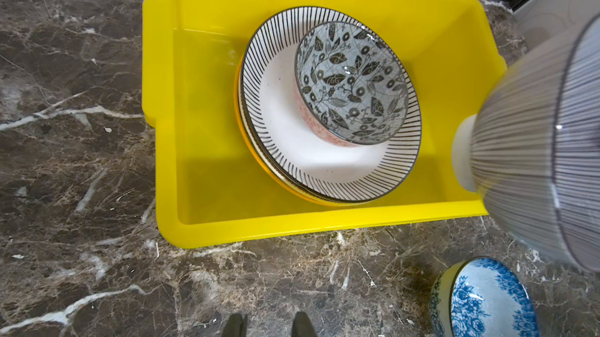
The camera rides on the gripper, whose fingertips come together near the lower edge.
- I'm aiming for the yellow plastic bin @ (219, 199): left or right from here?
- left
- Give me the range from the camera to the yellow plastic bin @ (219, 199). Report lengths in centimeters. A rough figure will do. Say it as you would aloud.
- twenty-five centimetres
- find the forward offset of the black-striped plate @ (336, 174) from the fingertips along the tool axis
Report lengths in centimeters. A rough figure will do. Say it as you would aloud.
- seventeen centimetres
- find the forward offset of the blue floral bowl @ (482, 315) from the fingertips along the tool axis
Report lengths in centimeters. A rough figure will do. Say it as you would aloud.
- fourteen centimetres
